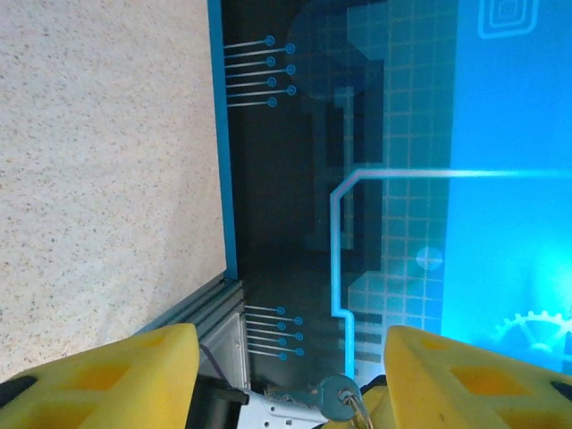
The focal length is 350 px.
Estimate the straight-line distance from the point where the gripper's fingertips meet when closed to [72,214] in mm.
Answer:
364

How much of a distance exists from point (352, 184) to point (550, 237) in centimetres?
32.7

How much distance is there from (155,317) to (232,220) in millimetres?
280

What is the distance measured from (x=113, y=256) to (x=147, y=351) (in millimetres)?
398

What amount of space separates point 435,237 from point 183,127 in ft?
1.531

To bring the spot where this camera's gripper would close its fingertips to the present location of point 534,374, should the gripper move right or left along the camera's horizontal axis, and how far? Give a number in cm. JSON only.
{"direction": "right", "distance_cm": 4.5}

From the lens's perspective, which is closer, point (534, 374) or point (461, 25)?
point (534, 374)

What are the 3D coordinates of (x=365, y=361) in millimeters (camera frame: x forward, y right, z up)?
(701, 162, -299)

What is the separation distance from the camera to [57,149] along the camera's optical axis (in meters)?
0.354

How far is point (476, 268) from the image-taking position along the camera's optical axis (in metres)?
0.599

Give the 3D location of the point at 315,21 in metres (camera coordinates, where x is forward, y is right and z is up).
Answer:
(0.612, 0.051, 0.340)

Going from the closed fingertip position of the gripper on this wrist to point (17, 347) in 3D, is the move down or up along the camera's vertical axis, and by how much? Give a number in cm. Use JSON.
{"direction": "down", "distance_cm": 9.0}

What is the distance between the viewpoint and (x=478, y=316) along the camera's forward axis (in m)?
0.612

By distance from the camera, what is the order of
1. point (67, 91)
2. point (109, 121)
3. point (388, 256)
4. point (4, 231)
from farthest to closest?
point (388, 256), point (109, 121), point (67, 91), point (4, 231)

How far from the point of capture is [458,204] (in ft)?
1.938

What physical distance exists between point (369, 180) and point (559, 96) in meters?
0.307

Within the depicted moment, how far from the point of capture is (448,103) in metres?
0.567

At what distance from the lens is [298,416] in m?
0.440

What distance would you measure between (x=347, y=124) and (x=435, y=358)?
59.4 cm

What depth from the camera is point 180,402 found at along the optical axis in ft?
0.260

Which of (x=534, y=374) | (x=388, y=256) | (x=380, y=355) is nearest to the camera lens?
(x=534, y=374)

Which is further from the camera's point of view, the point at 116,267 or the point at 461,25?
the point at 461,25

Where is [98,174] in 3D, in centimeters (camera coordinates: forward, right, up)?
(40.3, -21.8, 4.6)

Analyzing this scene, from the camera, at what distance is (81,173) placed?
1.251ft

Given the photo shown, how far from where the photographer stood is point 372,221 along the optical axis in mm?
644

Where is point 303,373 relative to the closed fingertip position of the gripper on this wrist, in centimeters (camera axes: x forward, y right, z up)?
(66.0, 3.7, -31.2)

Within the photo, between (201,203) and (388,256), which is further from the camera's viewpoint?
(388,256)
